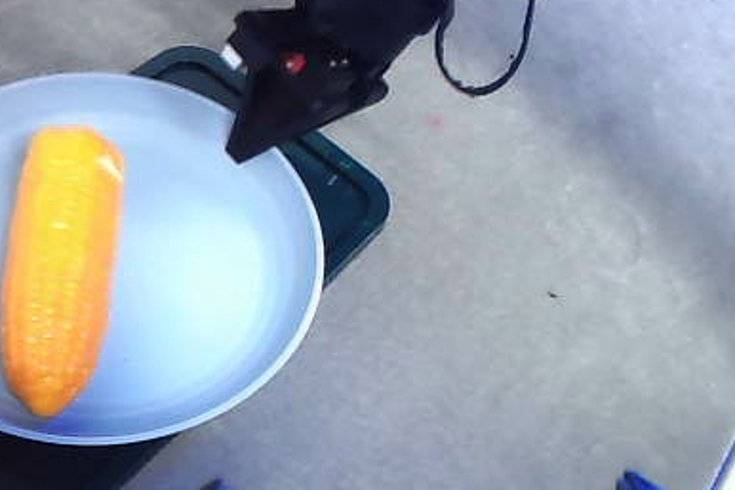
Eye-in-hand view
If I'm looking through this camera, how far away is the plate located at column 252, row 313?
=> 44.0 centimetres
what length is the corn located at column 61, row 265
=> 14.1 centimetres
